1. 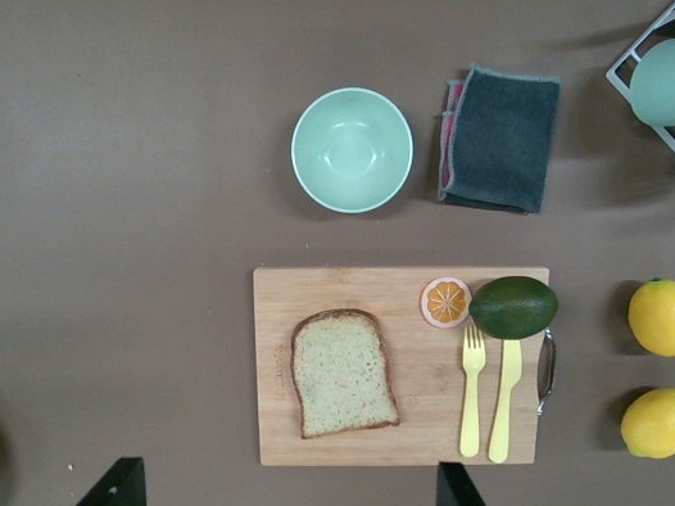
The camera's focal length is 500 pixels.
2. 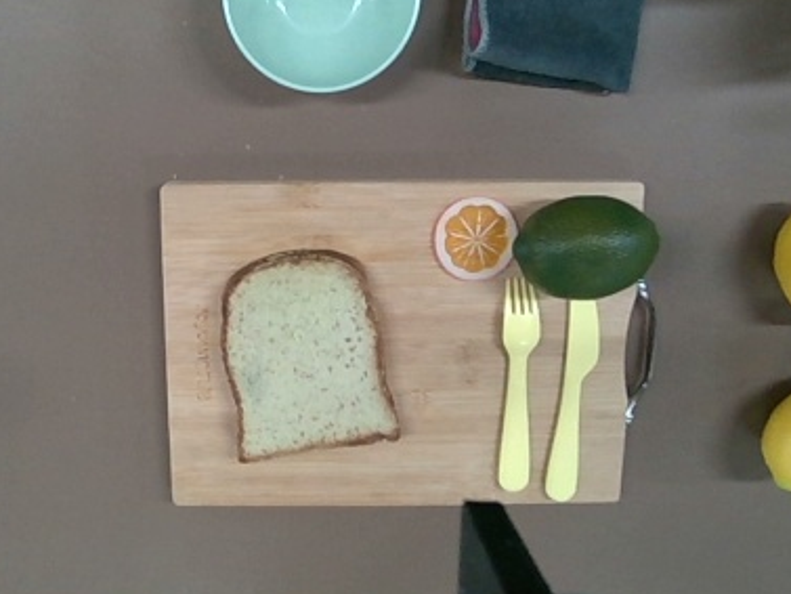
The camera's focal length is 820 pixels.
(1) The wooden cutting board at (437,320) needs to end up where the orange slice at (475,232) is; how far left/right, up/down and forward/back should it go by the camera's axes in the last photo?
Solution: 22mm right, 62mm up, 17mm back
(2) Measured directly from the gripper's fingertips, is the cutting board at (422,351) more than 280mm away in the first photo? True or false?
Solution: True
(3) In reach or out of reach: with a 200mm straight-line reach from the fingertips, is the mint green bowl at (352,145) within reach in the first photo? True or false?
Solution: False
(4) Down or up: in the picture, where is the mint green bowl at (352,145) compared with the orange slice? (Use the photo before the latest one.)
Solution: Up
